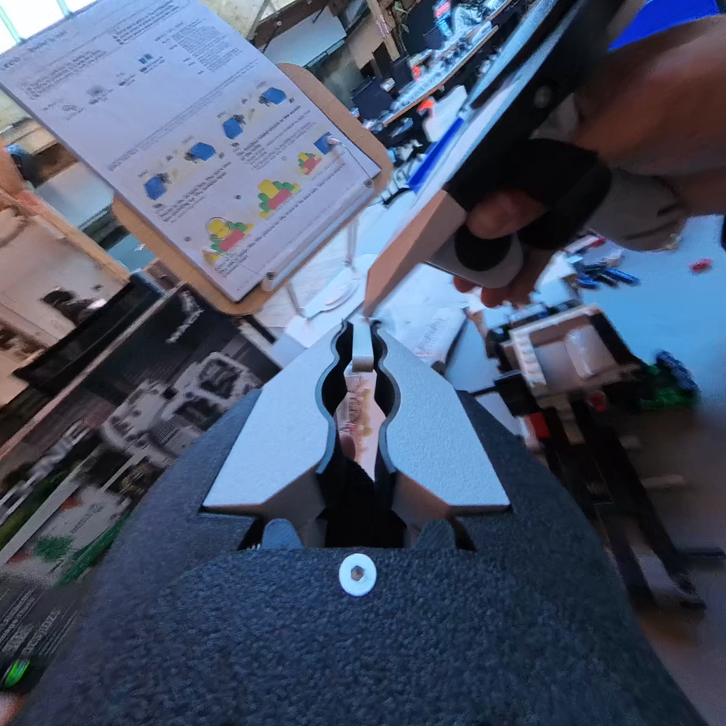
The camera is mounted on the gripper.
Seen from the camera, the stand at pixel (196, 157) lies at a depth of 40.4 centimeters.
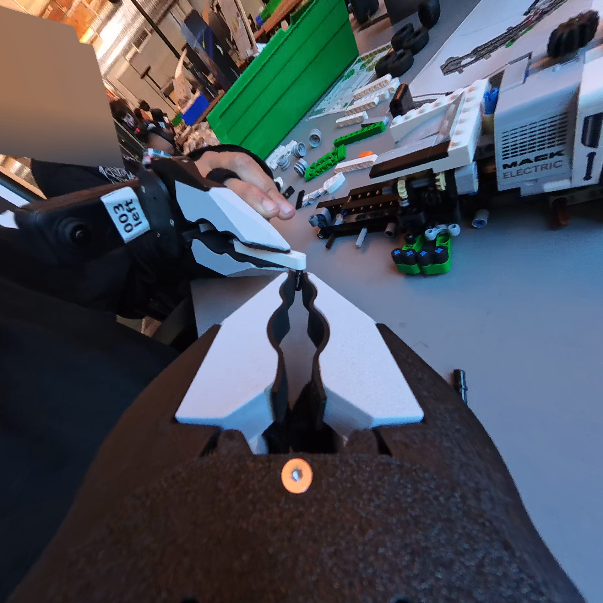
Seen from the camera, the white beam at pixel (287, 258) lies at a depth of 15.1 centimeters.
